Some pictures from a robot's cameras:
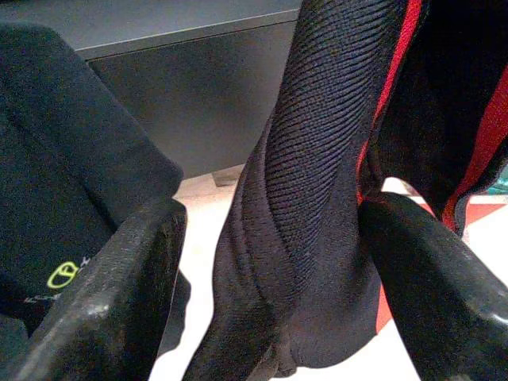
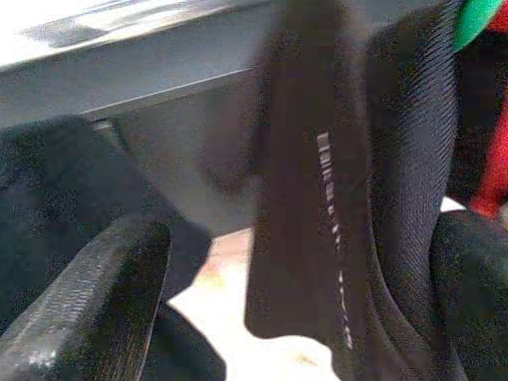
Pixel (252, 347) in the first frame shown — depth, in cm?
The z-distance from the camera to pixel (252, 347) in the first frame shown is 8.3 cm.
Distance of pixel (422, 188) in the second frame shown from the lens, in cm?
Pixel (422, 188) in the second frame shown lies at roughly 8.5 cm from the camera.
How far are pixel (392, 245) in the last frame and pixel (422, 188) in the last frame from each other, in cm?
Between pixel (392, 245) in the last frame and pixel (422, 188) in the last frame, the distance is 1.4 cm.
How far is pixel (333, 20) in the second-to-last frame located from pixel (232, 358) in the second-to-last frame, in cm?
From pixel (333, 20) in the second-to-last frame to pixel (232, 358) in the second-to-last frame it is 7.7 cm.
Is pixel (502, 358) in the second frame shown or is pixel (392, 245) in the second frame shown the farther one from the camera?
Of the pair pixel (502, 358) in the second frame shown and pixel (392, 245) in the second frame shown, the one farther out is pixel (392, 245) in the second frame shown.
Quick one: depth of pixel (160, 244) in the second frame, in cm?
The z-distance from the camera to pixel (160, 244) in the second frame is 9.1 cm.
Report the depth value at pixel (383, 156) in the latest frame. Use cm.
The distance from the camera to pixel (383, 156) in the latest frame comes out to 8.8 cm.
